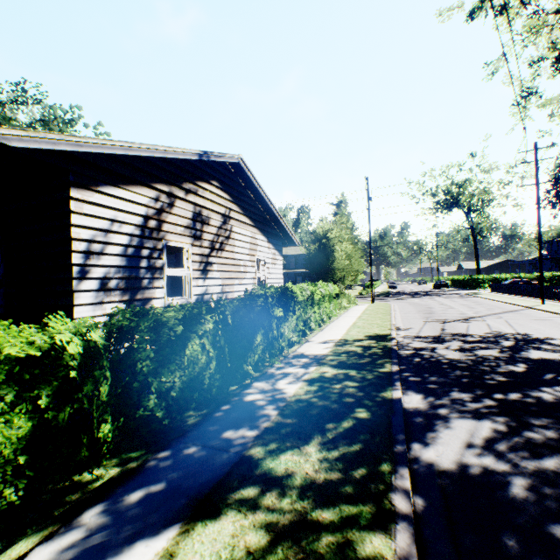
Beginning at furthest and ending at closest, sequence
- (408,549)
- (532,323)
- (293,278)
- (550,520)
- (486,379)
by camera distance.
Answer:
(293,278) > (532,323) > (486,379) > (550,520) > (408,549)

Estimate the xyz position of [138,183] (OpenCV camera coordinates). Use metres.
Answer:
(-3.13, -2.14, 6.20)

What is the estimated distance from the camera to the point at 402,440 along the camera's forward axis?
13.3ft

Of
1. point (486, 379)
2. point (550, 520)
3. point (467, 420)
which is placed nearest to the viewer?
point (550, 520)

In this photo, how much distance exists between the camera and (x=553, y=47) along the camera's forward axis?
52.9 feet

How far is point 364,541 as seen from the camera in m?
2.51

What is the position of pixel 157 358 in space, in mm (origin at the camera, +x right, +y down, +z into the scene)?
(-2023, 1298, 4641)

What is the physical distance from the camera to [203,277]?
8219 mm

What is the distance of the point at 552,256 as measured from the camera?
172 feet

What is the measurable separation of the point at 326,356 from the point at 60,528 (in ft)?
22.7

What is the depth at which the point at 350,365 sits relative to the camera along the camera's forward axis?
7695mm

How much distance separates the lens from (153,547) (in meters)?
2.54

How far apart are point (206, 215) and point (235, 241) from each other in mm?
1798

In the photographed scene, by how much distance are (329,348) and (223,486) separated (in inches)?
270

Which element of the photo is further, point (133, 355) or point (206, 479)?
point (133, 355)

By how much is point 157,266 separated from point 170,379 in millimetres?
2942

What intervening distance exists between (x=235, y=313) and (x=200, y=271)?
7.28 feet

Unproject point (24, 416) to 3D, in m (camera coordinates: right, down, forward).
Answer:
(-2.75, 1.47, 3.02)

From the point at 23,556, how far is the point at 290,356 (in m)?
6.87

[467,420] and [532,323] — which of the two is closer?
[467,420]

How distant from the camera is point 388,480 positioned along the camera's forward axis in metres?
3.25

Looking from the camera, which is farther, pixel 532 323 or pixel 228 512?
pixel 532 323

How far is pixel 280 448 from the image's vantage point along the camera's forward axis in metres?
3.96
